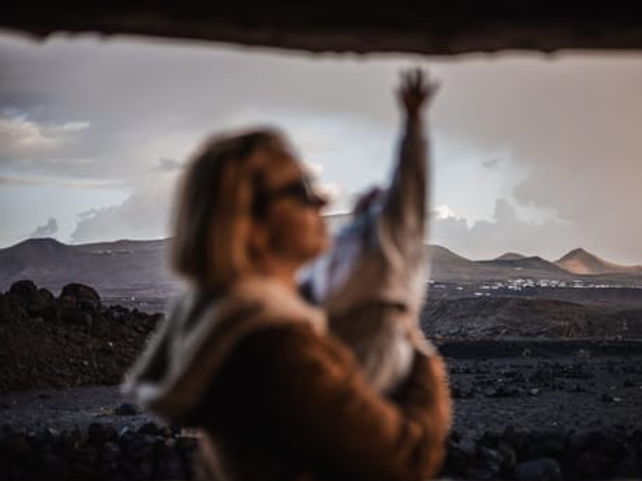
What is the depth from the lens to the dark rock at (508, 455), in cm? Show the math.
Edge pixels: (505, 443), (509, 471)
Actual size across the view ≈ 25.7 cm
Size in pixels = √((509 − 505)² + (471 − 443)²) = 28 px
Focal length ≈ 880 px
Distance from the camera = focal length × actual size ÷ size in pixels = 880 × 25.7 ÷ 28 = 807.7 cm
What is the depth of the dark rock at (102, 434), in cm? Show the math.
Edge pixels: (87, 433), (117, 433)
Actual size across the view ≈ 28.8 cm
Size in pixels = 117 − 87 = 30 px
Distance from the camera = focal length × actual size ÷ size in pixels = 880 × 28.8 ÷ 30 = 844.8 cm
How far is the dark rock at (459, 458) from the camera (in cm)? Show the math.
Edge pixels: (461, 438), (461, 477)
Actual size across the view ≈ 35.2 cm
Size in pixels = 477 − 438 = 39 px
Distance from the camera = focal length × actual size ÷ size in pixels = 880 × 35.2 ÷ 39 = 794.3 cm
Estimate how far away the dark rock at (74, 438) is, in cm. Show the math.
Edge pixels: (61, 438), (87, 438)
Actual size across the view ≈ 24.0 cm
Size in pixels = 87 − 61 = 26 px
Distance from the camera = focal length × actual size ÷ size in pixels = 880 × 24.0 ÷ 26 = 812.3 cm
